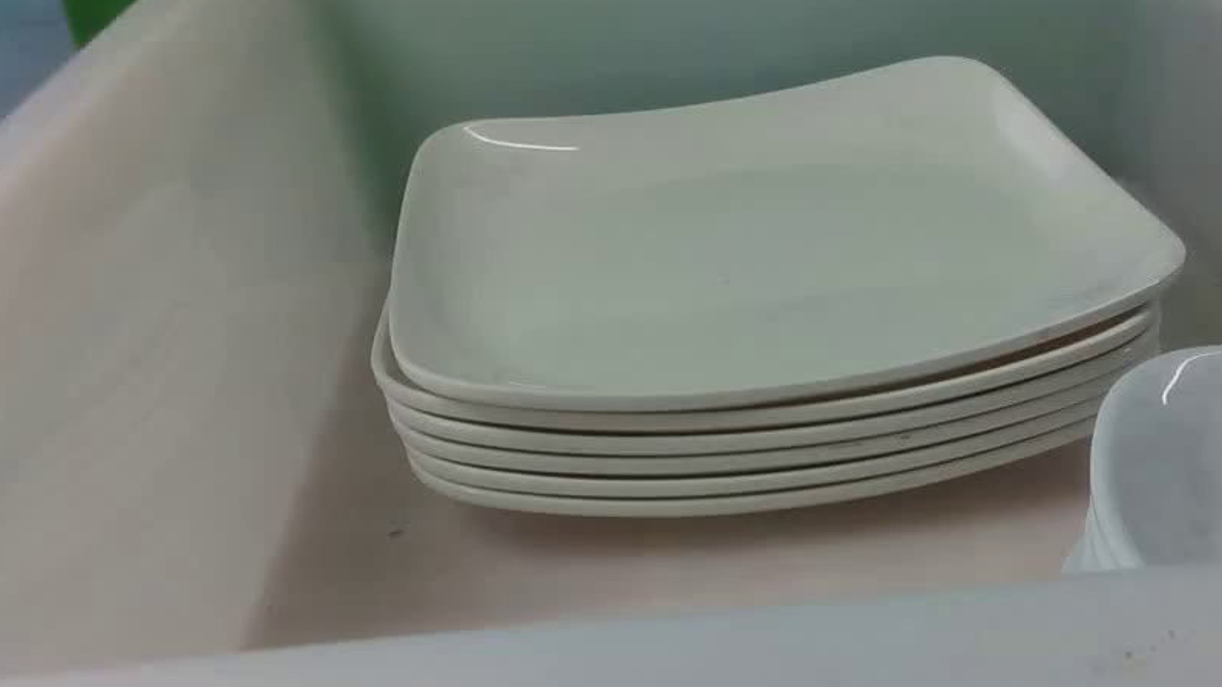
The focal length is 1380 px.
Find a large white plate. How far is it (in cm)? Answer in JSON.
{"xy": [845, 235], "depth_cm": 46.3}
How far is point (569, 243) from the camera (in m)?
0.482
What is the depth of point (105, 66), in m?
0.373
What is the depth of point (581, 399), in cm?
36.0
